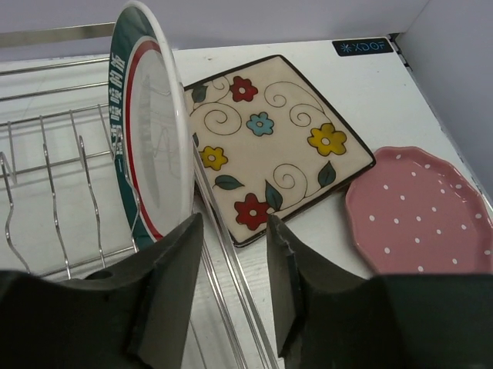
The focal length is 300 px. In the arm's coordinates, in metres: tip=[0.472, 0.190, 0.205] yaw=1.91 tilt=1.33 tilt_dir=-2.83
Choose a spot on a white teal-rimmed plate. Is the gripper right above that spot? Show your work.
White teal-rimmed plate: at (151, 138)
Spot straight below the gripper: (216, 278)
Offset right in the image ~ -0.062 m
Offset up in the image ~ 0.091 m
Image right, in the arm's axes = (cos(yaw), sin(yaw)) = (cos(1.91), sin(1.91)) = (-0.333, 0.943)
Image up, in the arm's axes = (-sin(yaw), cos(yaw)) = (-0.943, -0.333)
Move = offset right * image right + offset up * image up = -0.062 * (-0.333, 0.943) + 0.091 * (-0.943, -0.333) = (-0.065, -0.089) m
New position = tip + move = (0.472, 0.190) + (-0.065, -0.089) = (0.407, 0.101) m
Distance to move = sqrt((-0.065)**2 + (-0.089)**2) = 0.110 m
Lined up (within 0.02 m)? 0.110 >= 0.02, so no
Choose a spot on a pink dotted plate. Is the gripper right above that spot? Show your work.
Pink dotted plate: at (420, 219)
Spot straight below the gripper: (216, 278)
Offset right in the image ~ 0.250 m
Offset up in the image ~ 0.079 m
Image right, in the arm's axes = (cos(yaw), sin(yaw)) = (cos(1.91), sin(1.91)) = (-0.333, 0.943)
Image up, in the arm's axes = (-sin(yaw), cos(yaw)) = (-0.943, -0.333)
Move = offset right * image right + offset up * image up = 0.250 * (-0.333, 0.943) + 0.079 * (-0.943, -0.333) = (-0.158, 0.209) m
New position = tip + move = (0.472, 0.190) + (-0.158, 0.209) = (0.314, 0.399) m
Distance to move = sqrt((-0.158)**2 + 0.209**2) = 0.262 m
Lined up (within 0.02 m)? 0.262 >= 0.02, so no
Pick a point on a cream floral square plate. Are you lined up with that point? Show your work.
Cream floral square plate: at (278, 149)
Spot straight below the gripper: (216, 278)
Offset right in the image ~ 0.066 m
Offset up in the image ~ 0.153 m
Image right, in the arm's axes = (cos(yaw), sin(yaw)) = (cos(1.91), sin(1.91)) = (-0.333, 0.943)
Image up, in the arm's axes = (-sin(yaw), cos(yaw)) = (-0.943, -0.333)
Move = offset right * image right + offset up * image up = 0.066 * (-0.333, 0.943) + 0.153 * (-0.943, -0.333) = (-0.166, 0.011) m
New position = tip + move = (0.472, 0.190) + (-0.166, 0.011) = (0.306, 0.201) m
Distance to move = sqrt((-0.166)**2 + 0.011**2) = 0.166 m
Lined up (within 0.02 m)? 0.166 >= 0.02, so no
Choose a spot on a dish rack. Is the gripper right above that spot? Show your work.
Dish rack: at (67, 230)
Spot straight below the gripper: (216, 278)
Offset right in the image ~ -0.156 m
Offset up in the image ~ 0.042 m
Image right, in the arm's axes = (cos(yaw), sin(yaw)) = (cos(1.91), sin(1.91)) = (-0.333, 0.943)
Image up, in the arm's axes = (-sin(yaw), cos(yaw)) = (-0.943, -0.333)
Move = offset right * image right + offset up * image up = -0.156 * (-0.333, 0.943) + 0.042 * (-0.943, -0.333) = (0.012, -0.161) m
New position = tip + move = (0.472, 0.190) + (0.012, -0.161) = (0.484, 0.029) m
Distance to move = sqrt(0.012**2 + (-0.161)**2) = 0.161 m
Lined up (within 0.02 m)? 0.161 >= 0.02, so no
